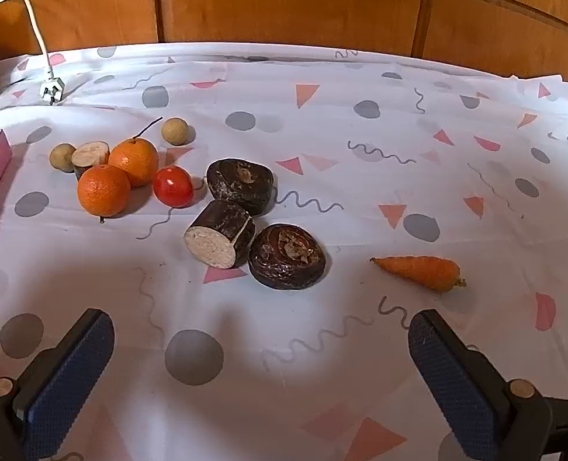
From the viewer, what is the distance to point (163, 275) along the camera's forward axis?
8.14 inches

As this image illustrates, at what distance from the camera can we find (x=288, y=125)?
35.0cm

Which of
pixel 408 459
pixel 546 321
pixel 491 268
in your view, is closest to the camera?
pixel 408 459

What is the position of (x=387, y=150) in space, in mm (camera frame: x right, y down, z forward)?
(102, -77, 334)

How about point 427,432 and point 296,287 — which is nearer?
point 427,432

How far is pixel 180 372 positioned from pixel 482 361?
0.450ft

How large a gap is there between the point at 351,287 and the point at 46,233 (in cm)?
21.1

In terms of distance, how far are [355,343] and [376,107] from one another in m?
0.279

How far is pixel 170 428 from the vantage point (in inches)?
5.57

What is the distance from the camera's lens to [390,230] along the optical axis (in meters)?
0.254

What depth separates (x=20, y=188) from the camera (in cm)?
24.2

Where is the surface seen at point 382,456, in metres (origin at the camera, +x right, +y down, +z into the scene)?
(0.047, 0.106, 0.139)

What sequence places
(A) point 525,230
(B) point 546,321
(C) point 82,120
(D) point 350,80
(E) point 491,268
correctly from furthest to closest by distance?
(D) point 350,80 → (C) point 82,120 → (A) point 525,230 → (E) point 491,268 → (B) point 546,321

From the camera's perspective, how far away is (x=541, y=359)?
17.6cm

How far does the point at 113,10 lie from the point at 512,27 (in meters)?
0.633

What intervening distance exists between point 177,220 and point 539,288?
0.891 ft

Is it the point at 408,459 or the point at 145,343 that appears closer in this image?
the point at 408,459

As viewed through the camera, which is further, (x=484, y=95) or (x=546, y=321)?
(x=484, y=95)

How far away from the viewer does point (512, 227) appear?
0.265 meters

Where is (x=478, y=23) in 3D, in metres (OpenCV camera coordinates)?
(0.315, -0.318, 0.438)

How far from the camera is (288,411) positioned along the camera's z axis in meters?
0.155

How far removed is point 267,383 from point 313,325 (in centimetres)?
4.3

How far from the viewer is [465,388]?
0.074 metres
